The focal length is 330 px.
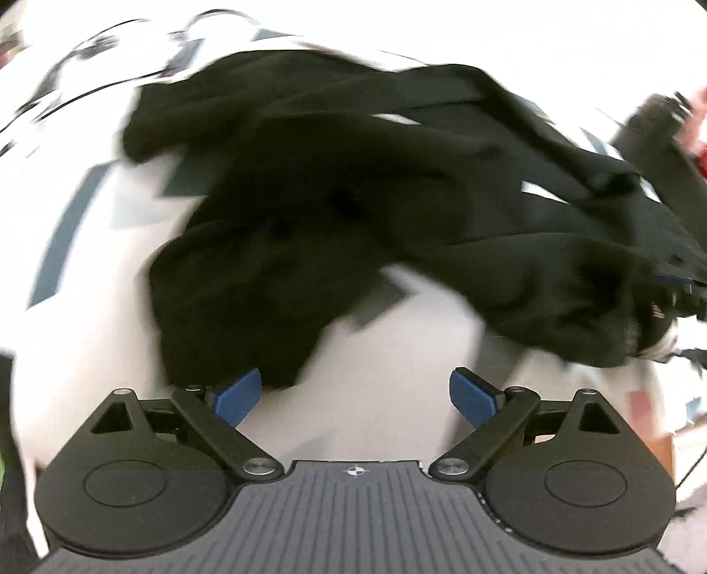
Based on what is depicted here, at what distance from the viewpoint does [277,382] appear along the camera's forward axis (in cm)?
18.1

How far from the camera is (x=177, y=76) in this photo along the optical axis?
308 mm

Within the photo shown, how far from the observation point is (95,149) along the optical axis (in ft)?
0.770

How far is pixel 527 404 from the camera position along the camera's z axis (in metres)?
0.086

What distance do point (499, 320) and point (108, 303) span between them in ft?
0.914

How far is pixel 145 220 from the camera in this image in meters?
0.209

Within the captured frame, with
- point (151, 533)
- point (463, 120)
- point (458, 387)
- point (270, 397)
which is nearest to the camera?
point (151, 533)

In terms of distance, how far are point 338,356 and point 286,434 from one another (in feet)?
0.187

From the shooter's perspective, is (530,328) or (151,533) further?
(530,328)

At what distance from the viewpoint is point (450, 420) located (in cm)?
19.7

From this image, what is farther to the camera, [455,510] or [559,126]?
[559,126]

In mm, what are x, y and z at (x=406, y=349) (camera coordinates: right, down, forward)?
(34, 34, 212)

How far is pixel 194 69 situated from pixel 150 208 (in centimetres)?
26.0

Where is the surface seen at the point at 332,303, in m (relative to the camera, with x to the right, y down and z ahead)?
(-0.014, 0.003, 0.206)

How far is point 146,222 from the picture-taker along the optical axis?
208mm

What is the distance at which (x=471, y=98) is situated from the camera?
12.40 inches

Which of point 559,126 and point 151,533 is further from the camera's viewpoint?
point 559,126

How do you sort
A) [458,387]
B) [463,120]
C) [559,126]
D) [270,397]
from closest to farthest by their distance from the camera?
[458,387], [270,397], [463,120], [559,126]

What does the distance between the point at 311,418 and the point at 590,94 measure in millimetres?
774

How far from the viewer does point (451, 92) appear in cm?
30.6

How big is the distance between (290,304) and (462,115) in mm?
288

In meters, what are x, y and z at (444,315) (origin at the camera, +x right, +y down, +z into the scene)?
(0.064, 0.013, 0.229)

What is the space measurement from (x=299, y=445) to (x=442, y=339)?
0.388 ft
